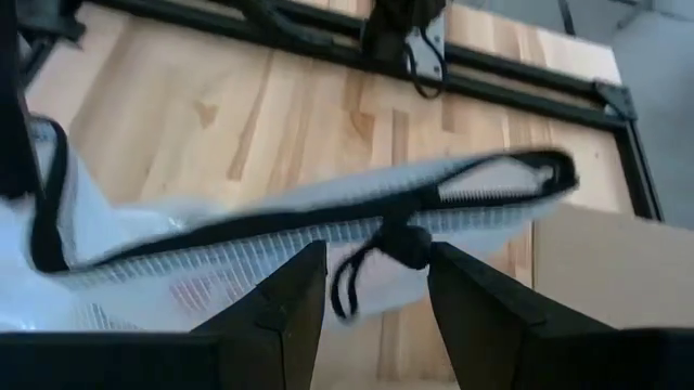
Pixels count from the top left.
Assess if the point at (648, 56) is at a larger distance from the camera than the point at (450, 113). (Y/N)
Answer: Y.
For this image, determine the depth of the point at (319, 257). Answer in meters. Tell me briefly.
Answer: That's 0.091 m.
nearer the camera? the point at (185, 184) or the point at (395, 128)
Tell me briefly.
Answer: The point at (185, 184) is nearer the lens.
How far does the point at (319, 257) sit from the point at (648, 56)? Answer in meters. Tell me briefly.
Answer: That's roughly 2.961 m.
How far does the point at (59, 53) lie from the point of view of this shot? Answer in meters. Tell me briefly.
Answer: Maybe 0.376 m.
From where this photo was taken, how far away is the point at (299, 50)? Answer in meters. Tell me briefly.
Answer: Close to 0.440 m.
